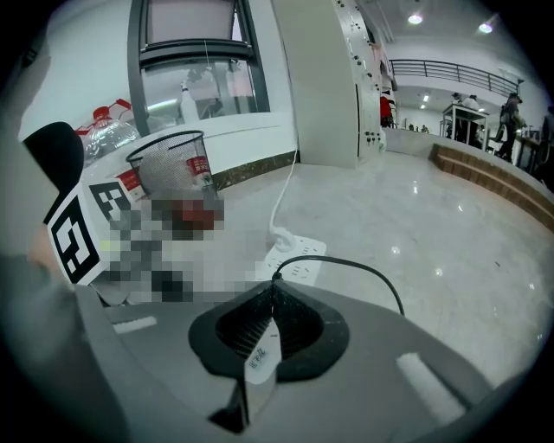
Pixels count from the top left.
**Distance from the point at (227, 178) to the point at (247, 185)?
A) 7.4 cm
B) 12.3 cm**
B)

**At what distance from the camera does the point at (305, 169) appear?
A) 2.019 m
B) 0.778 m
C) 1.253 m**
B)

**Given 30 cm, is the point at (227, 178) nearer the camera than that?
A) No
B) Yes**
A)

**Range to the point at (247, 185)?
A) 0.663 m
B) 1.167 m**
A)

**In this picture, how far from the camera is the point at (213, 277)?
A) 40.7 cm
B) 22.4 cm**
B)

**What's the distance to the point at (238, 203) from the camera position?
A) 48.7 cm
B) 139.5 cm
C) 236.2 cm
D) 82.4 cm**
A)

